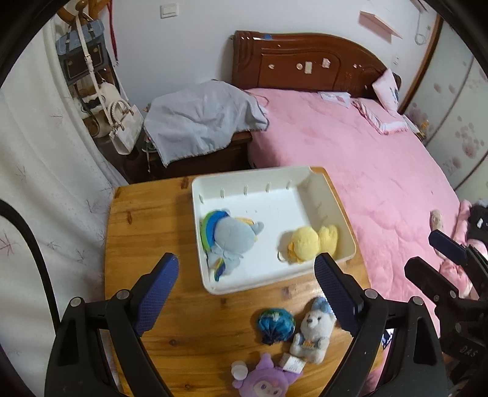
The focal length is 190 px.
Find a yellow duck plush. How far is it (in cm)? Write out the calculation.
Position in the image: (307, 243)
Opposite edges: (312, 227), (313, 259)
Size in the image = √((313 - 312)² + (259 - 227)²) = 32 px
Real size ≈ 6.7 cm
Distance = focal length × real size / size in the image = 190 × 6.7 / 32 = 39.8 cm
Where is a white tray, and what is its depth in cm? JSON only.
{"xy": [288, 199], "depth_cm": 48.1}
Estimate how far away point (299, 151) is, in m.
0.743
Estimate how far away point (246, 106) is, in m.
0.760
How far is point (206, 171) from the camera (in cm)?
96.9
